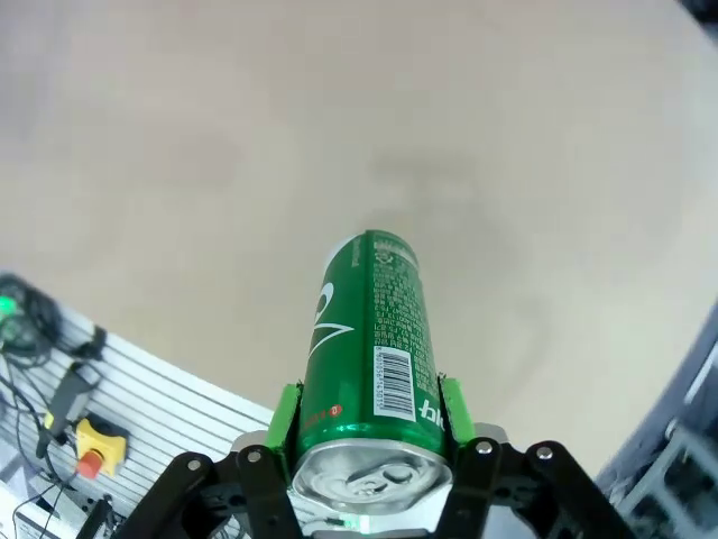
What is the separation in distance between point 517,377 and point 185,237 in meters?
0.351

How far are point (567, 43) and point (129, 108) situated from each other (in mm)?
400

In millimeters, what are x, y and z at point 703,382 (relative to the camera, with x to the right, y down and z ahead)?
(1488, 456, 1293)

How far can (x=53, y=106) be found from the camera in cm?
29.7

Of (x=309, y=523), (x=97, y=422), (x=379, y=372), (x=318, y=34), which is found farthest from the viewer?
(x=309, y=523)

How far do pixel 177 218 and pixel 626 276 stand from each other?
0.443 metres

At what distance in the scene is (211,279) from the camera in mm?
354

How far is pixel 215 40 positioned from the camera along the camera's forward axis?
293 mm

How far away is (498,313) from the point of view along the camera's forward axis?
37.2 centimetres

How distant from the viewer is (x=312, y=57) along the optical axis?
0.302 metres

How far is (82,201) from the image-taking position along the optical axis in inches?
12.86

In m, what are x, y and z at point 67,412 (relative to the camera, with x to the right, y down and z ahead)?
(-0.458, 0.212, 0.502)

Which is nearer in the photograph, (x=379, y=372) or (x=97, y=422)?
(x=379, y=372)

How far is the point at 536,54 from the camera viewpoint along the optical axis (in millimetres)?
303

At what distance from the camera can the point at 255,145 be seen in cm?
32.2

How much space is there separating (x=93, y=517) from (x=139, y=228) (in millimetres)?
419

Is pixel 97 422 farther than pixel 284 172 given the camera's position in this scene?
Yes

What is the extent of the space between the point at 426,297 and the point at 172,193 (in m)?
0.246

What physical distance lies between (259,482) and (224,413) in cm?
51.6

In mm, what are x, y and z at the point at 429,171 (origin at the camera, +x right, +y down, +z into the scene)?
(57, -89, 333)

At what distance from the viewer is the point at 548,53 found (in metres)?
0.303

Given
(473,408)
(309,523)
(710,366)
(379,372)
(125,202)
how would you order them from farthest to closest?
(710,366), (309,523), (473,408), (125,202), (379,372)
